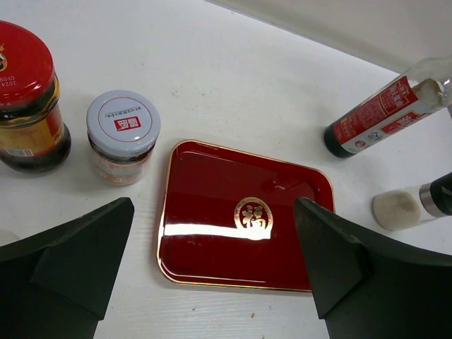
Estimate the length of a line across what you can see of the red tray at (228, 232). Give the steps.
True size ~ 16.7 cm
Edge pixels: (236, 286), (256, 155)
Size in the image = sqrt((256 - 236)**2 + (286 - 155)**2) = 133 px
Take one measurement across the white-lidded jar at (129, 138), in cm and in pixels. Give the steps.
True size ~ 5.6 cm
Edge pixels: (88, 138), (157, 138)
Size in the image = 157 - 88 = 69 px
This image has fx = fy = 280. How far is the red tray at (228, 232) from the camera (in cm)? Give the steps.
Distance from the camera = focal length * true size / size in the image = 280 * 16.7 / 133 = 35.2 cm
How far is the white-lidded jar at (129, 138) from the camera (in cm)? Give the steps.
Distance from the camera = focal length * true size / size in the image = 280 * 5.6 / 69 = 22.7 cm
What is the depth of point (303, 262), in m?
0.358
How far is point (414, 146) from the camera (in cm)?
55.5
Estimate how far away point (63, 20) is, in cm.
35.6
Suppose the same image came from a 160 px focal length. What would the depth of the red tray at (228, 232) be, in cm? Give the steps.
Distance from the camera = focal length * true size / size in the image = 160 * 16.7 / 133 = 20.1 cm
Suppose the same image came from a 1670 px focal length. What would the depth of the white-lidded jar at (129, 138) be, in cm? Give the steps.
Distance from the camera = focal length * true size / size in the image = 1670 * 5.6 / 69 = 135.5 cm
